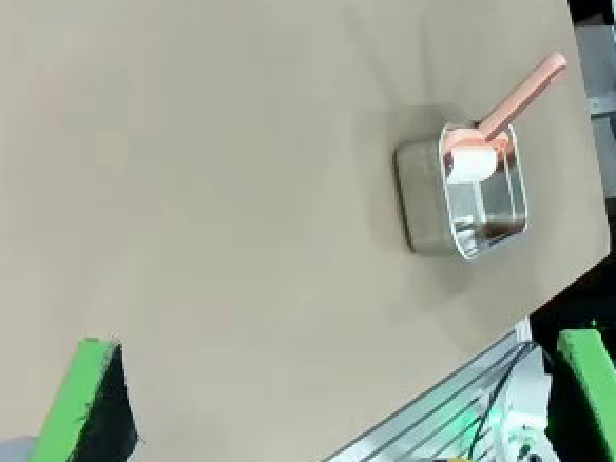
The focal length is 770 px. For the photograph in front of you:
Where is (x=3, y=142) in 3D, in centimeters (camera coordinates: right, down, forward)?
(-16.7, -4.5, 39.5)

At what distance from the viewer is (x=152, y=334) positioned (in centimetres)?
46.7

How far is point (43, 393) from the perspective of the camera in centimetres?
40.0

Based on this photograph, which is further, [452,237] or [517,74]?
[517,74]

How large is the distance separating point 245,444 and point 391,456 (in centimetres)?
43.9

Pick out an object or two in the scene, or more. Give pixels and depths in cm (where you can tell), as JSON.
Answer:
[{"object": "pan", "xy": [463, 197]}, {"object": "table", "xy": [81, 47], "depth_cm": 44.0}]

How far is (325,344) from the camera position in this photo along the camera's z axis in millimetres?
600

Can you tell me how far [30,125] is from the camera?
1.345ft

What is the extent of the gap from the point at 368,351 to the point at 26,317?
0.32 meters

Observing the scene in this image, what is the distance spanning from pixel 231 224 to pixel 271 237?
0.04 metres

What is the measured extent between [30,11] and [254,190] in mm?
210

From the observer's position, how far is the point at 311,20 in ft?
2.06

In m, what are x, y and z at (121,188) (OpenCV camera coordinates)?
(-0.114, -0.024, 0.459)

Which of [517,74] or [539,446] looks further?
[539,446]

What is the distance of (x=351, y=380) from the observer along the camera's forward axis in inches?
24.46

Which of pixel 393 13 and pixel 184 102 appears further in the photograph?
pixel 393 13

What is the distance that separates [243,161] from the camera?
1.796ft

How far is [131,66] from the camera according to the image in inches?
18.54
